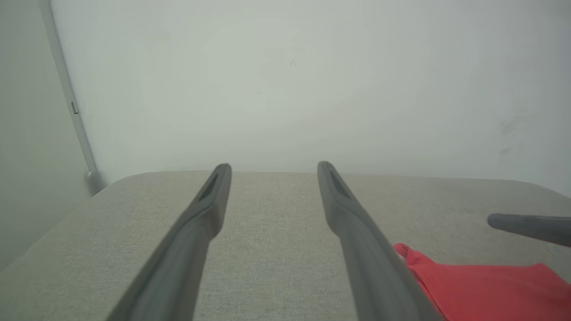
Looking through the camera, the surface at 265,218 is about 35.3 centimetres away.
